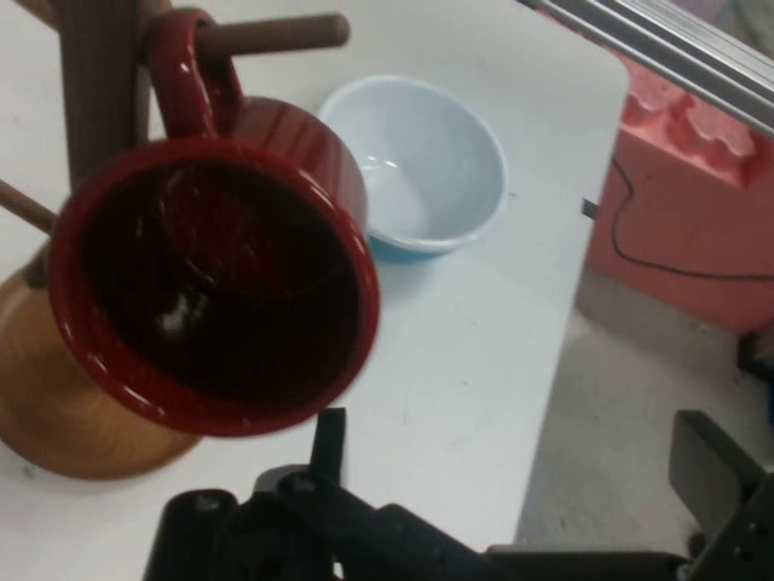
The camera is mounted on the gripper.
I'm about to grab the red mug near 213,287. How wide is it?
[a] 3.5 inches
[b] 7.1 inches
[a] 3.5 inches
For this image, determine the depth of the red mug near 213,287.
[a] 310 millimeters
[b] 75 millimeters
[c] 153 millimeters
[a] 310 millimeters
